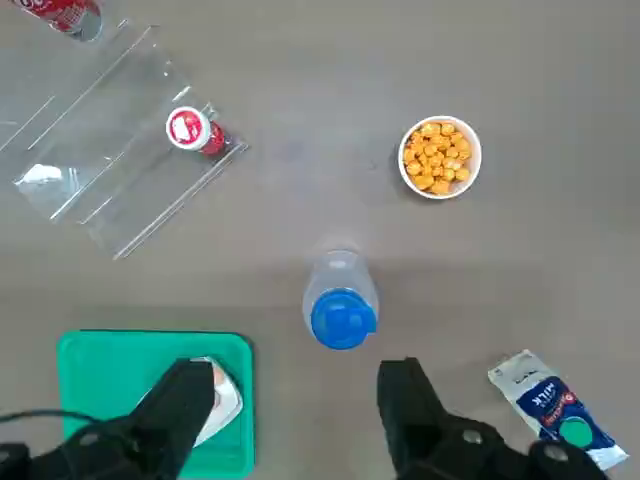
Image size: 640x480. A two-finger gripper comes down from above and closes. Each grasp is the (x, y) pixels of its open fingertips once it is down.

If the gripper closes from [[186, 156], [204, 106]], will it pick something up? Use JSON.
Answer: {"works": true}

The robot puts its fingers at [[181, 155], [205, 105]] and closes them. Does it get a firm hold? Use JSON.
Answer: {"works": true}

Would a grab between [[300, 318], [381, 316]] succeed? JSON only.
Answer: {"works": true}

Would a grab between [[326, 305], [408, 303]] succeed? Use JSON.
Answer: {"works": false, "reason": "finger_hits_object"}

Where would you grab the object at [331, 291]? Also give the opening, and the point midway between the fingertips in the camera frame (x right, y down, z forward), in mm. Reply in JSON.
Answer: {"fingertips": [[302, 312], [383, 312]], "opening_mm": 88, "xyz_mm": [22, 75, 424]}

